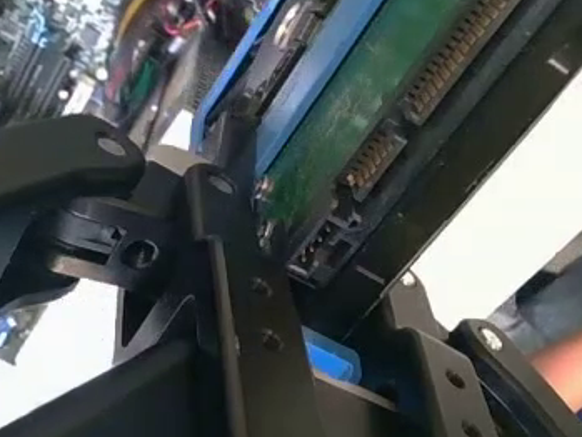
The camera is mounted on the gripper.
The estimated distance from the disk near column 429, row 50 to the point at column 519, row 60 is 0.5 in.
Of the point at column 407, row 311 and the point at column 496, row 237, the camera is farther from the point at column 496, row 237.
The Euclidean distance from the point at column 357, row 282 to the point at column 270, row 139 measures 1.4 in.
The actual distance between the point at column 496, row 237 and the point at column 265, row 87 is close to 18.7 in.
